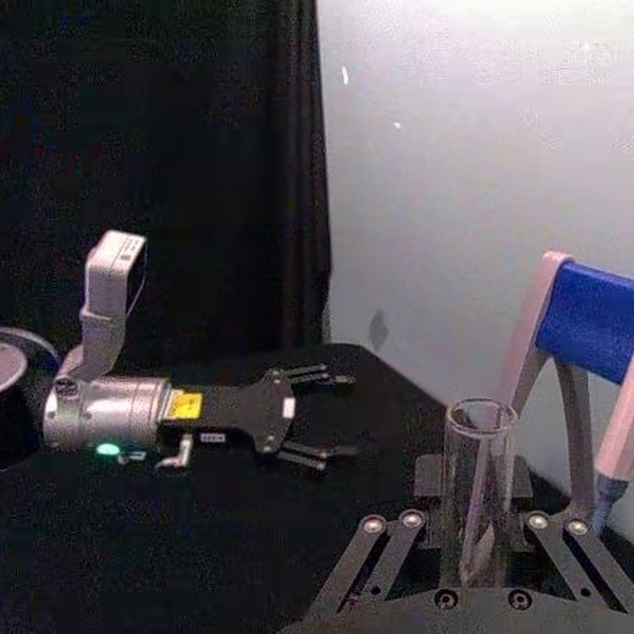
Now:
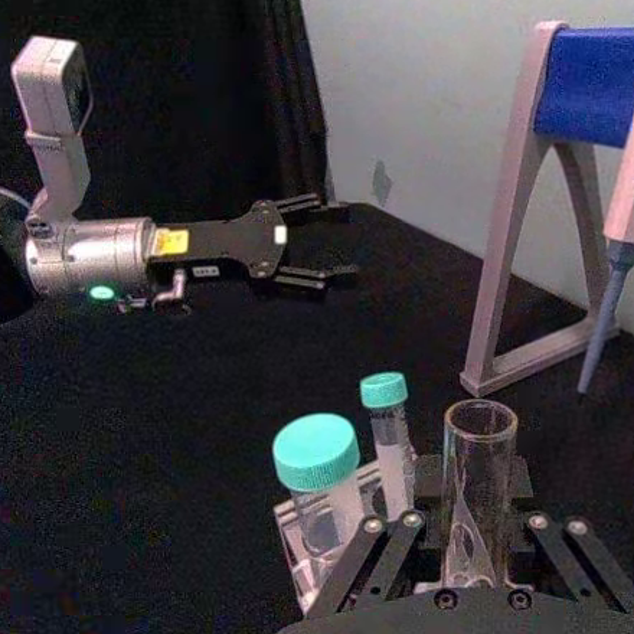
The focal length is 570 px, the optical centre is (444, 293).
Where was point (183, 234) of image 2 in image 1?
[197, 398]
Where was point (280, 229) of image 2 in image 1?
[289, 402]
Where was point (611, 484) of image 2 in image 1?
out of view
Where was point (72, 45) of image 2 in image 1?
[141, 241]
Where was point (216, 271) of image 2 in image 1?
[223, 438]
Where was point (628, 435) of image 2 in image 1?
out of view
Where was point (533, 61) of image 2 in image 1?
[540, 284]
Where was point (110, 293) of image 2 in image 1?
[115, 450]
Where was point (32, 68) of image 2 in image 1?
[105, 263]
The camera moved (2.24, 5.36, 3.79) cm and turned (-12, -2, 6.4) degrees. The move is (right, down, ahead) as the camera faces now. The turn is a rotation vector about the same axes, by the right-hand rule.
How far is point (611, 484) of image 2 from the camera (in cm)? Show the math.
In image 1: out of view, so can't triangulate
Depth ≈ 37.0 cm
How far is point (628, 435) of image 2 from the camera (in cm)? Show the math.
In image 1: out of view, so can't triangulate
Depth ≈ 41.2 cm
